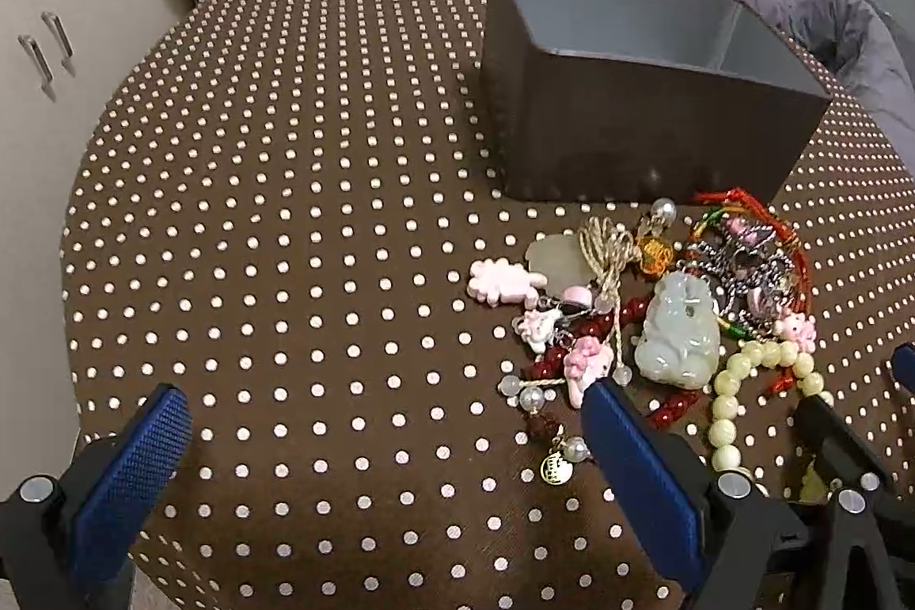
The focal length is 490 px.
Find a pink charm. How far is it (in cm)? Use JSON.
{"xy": [495, 283], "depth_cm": 15.5}
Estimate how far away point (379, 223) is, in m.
0.180
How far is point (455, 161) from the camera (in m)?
0.200
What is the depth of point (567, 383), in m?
0.140
